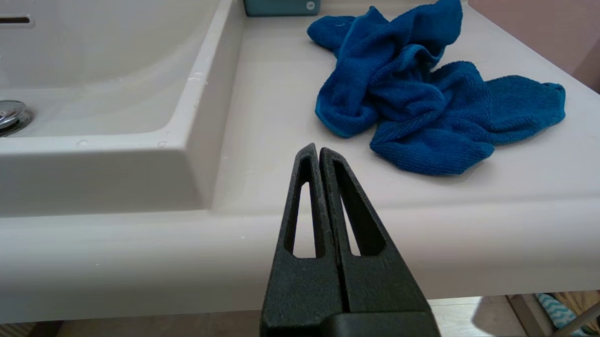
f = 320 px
What's the range from the camera to the surface at column 225, row 263, in millimetres? Number only. Answer: 198
What's the range from the camera to the crumpled royal-blue terry towel near column 422, row 98, in millimetres? Number only. Answer: 255
What's the range from the camera to the surface at column 193, row 22, in millimetres? Number only. Answer: 434
What's the range from the camera to the table near column 285, row 113, in millimetres? Number only. Answer: 312
What's the range from the camera to the surface at column 565, row 195, in millimetres? Number only. Answer: 226
What's the range from the camera to the surface at column 36, row 307, in millimetres? Number only. Answer: 205
Looking at this photo, what's the depth of the surface at column 77, row 26, in millimetres? Number only. Answer: 437
Camera-to-surface at column 502, row 325 range, in millimetres? Number only. Answer: 893
